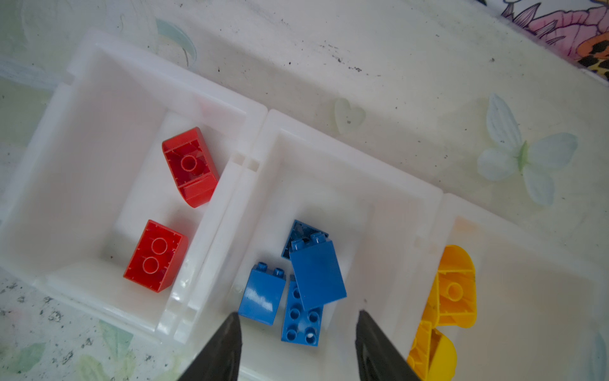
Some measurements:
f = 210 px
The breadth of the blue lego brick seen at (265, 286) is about 0.031 meters.
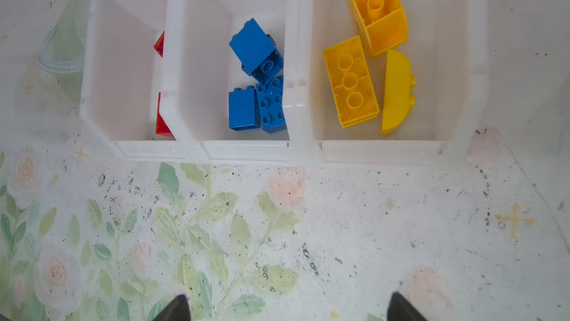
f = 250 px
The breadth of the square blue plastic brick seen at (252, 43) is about 0.034 meters.
